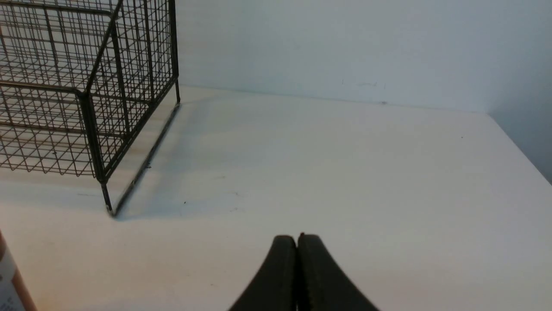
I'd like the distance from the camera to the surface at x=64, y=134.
About 42.8 cm
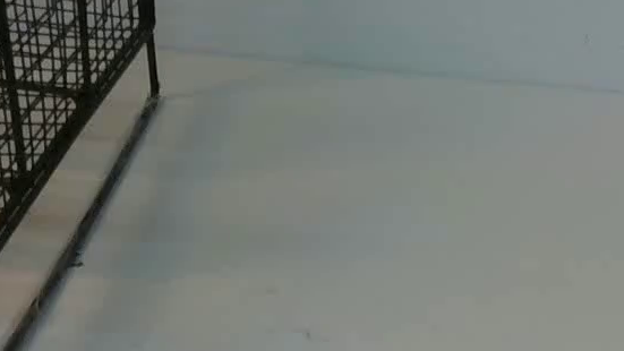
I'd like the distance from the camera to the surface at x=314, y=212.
About 45.7 cm
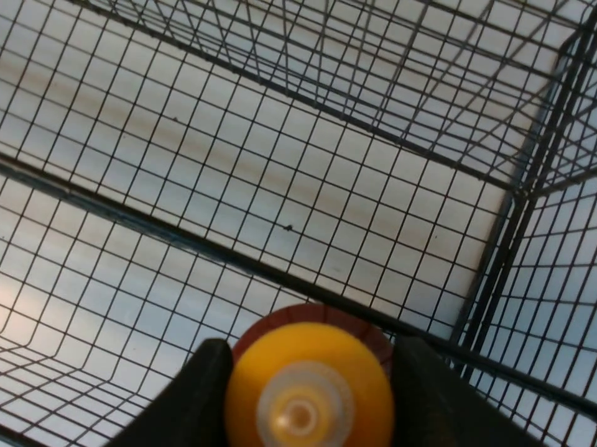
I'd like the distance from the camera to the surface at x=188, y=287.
About 28.7 cm
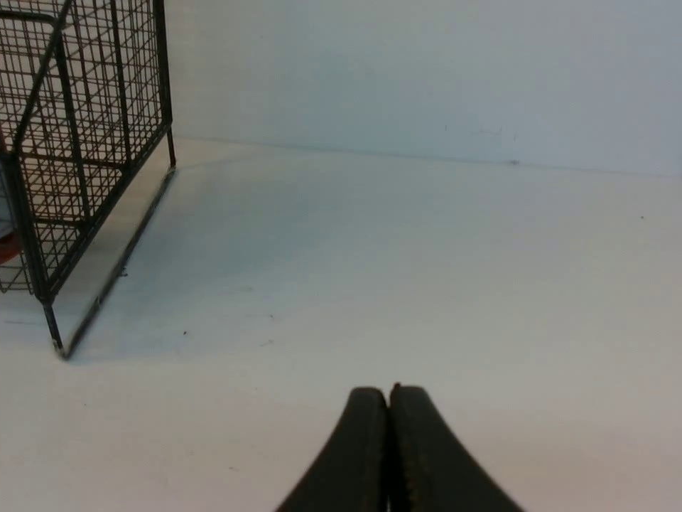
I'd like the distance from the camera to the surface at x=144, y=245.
About 43.3 cm
